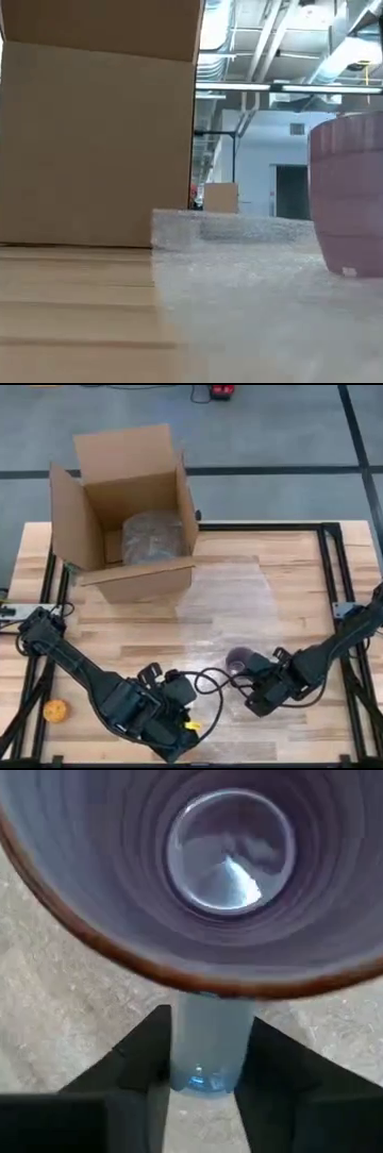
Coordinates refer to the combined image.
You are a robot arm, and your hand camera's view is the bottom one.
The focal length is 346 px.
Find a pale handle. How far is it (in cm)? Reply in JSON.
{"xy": [210, 1045], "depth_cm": 7.9}
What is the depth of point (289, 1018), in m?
0.146
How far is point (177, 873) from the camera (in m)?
0.143
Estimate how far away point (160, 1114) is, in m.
0.073
